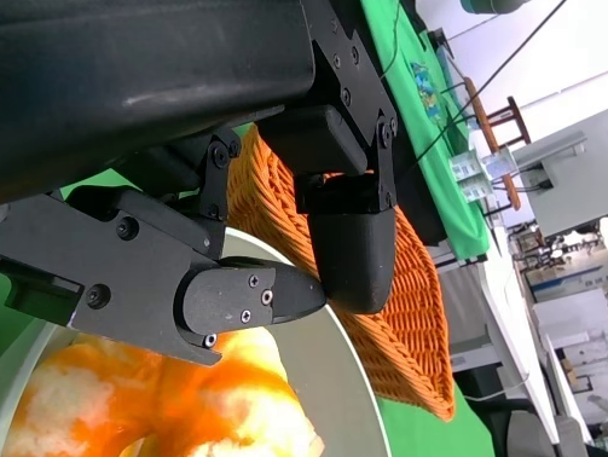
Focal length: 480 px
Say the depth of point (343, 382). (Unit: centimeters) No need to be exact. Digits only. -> 27
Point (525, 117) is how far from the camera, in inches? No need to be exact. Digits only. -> 80
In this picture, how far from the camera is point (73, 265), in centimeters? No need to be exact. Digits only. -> 8
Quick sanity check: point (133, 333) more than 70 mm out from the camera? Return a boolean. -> true
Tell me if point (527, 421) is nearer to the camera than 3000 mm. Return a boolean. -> true
